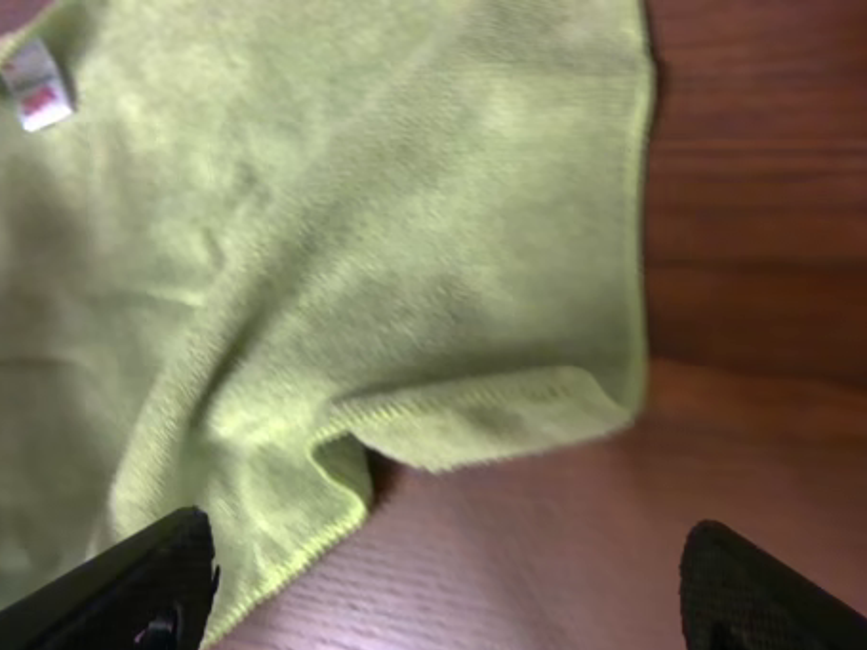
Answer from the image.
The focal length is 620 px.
### Camera-frame coordinates of the small white tag (x forward, y left, z up), in cm?
(25.8, 17.6, 11.2)

